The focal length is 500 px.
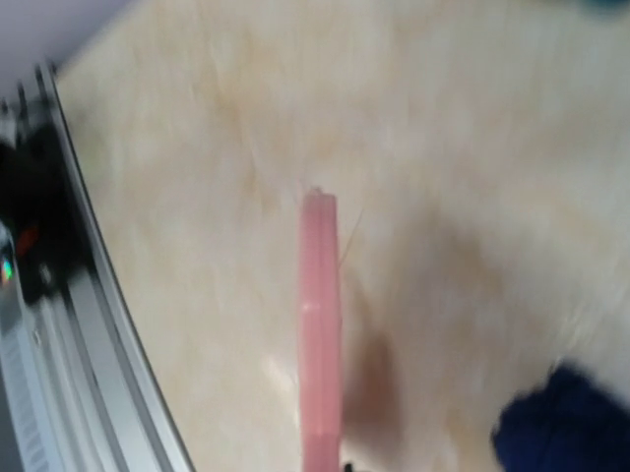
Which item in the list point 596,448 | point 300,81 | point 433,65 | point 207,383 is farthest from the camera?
point 300,81

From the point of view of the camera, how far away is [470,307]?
23.0 centimetres

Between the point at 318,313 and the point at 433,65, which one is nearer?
the point at 318,313

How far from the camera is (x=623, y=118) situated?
9.19 inches

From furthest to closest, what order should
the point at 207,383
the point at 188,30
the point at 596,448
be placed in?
the point at 188,30 > the point at 207,383 > the point at 596,448

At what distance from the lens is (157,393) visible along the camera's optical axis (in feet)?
0.927

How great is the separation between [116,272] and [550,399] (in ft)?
0.914

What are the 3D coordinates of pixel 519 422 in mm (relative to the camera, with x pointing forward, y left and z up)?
(199, -90, -80)

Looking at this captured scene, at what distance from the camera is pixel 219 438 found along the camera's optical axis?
255 millimetres

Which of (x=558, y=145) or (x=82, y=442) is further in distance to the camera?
(x=82, y=442)

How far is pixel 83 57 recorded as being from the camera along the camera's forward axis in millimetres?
489

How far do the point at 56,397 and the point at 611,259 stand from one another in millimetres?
345

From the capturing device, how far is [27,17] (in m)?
0.466

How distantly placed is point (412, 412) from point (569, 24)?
241 mm

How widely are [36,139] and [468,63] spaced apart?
394 millimetres

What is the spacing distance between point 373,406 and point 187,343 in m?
0.119

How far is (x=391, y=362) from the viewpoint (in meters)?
0.235

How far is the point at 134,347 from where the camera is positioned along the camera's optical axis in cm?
30.3

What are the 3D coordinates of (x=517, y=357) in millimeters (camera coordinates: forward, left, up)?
(211, -92, -54)

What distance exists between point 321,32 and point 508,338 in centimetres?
25.0

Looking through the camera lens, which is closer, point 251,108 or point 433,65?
point 433,65

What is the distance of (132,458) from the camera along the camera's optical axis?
0.272 metres

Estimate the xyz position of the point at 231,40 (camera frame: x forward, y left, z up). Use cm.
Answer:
(39.0, 6.4, 15.9)
